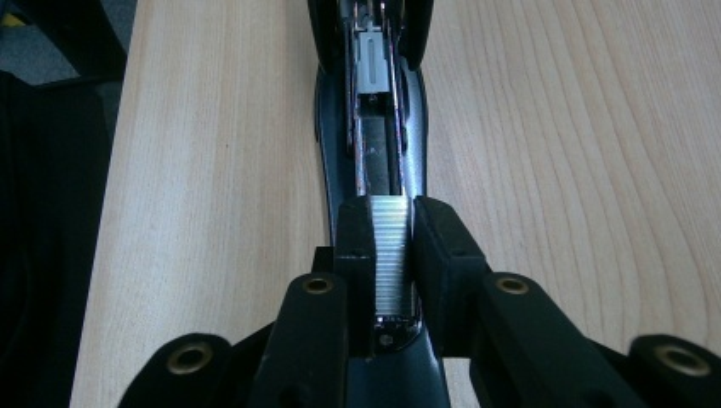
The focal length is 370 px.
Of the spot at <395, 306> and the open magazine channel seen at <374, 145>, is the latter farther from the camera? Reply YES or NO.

YES

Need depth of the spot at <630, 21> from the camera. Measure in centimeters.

Looks like 20.4 cm.

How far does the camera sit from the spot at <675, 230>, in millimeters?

About 164 mm from the camera.

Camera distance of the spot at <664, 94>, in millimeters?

188 mm or so.

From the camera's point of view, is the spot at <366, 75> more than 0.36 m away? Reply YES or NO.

NO

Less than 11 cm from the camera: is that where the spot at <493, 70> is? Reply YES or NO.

NO

